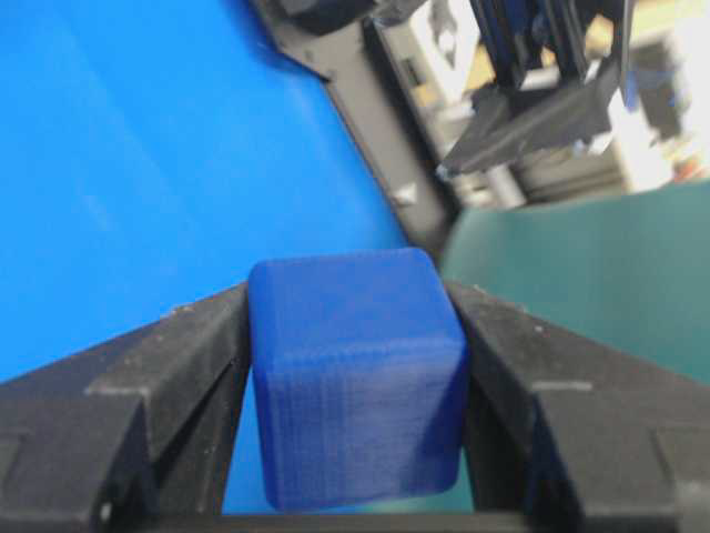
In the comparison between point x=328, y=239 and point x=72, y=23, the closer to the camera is point x=72, y=23.
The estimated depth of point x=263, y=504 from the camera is 53.1 centimeters.
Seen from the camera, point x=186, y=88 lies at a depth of 54.0 centimeters.
